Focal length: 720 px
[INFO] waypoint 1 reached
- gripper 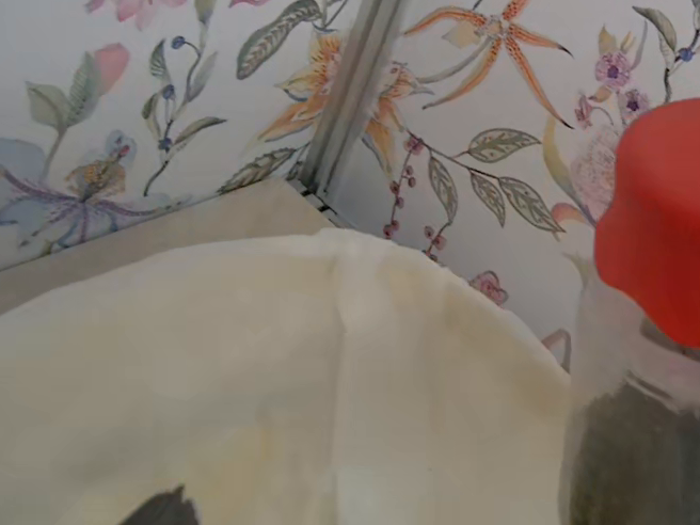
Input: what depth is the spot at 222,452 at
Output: Roughly 38.9 cm
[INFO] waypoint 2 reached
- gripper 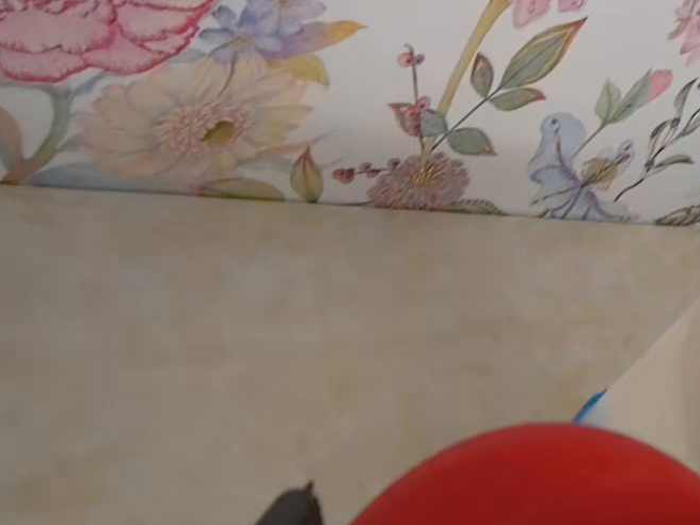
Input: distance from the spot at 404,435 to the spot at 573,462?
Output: Roughly 44.0 cm
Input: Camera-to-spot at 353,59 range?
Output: Roughly 50.1 cm
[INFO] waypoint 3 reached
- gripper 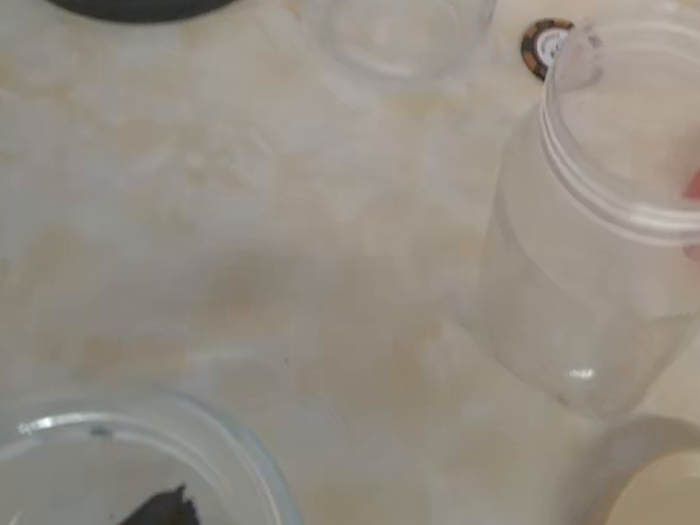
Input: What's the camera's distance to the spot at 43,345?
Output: Roughly 26.8 cm
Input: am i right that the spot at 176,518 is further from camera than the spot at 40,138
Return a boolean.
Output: False
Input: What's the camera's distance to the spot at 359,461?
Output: Roughly 25.1 cm
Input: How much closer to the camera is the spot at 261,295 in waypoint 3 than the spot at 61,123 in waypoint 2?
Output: 22.4 cm
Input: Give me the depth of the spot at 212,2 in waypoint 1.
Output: Roughly 64.9 cm
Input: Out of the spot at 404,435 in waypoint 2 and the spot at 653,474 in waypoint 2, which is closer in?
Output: The spot at 653,474 in waypoint 2
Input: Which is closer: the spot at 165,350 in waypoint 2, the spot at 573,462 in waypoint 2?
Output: The spot at 573,462 in waypoint 2
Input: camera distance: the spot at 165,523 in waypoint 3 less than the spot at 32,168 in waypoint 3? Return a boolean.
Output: True
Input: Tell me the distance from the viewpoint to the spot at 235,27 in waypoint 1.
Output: Roughly 68.4 cm
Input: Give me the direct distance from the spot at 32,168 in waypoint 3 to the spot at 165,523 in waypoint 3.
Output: Roughly 22.0 cm
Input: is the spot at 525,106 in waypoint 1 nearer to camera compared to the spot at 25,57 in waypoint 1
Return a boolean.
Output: False
